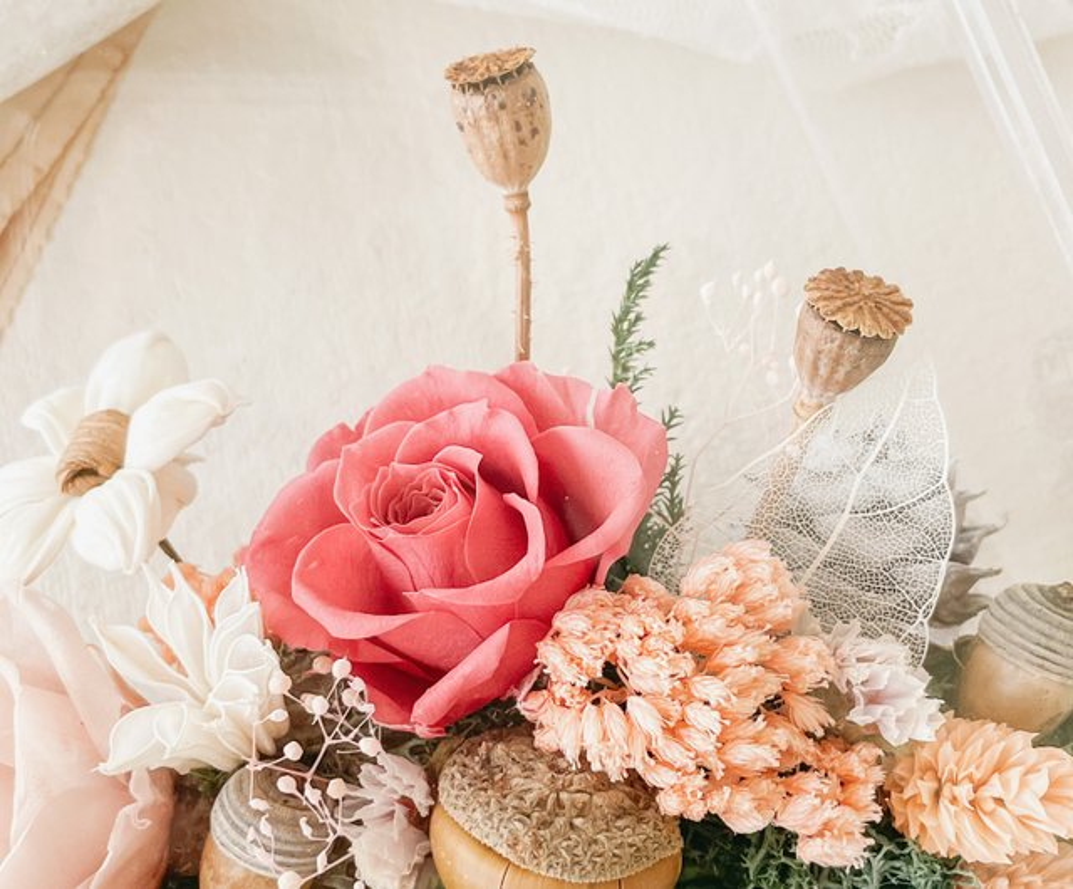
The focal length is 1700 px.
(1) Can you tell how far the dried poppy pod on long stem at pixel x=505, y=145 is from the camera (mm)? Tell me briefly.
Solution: Approximately 267 mm.
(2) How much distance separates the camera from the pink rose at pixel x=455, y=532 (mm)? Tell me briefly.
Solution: 237 mm.
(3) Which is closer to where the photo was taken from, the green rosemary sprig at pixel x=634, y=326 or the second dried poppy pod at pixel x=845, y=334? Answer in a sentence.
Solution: The second dried poppy pod is the nearer one.
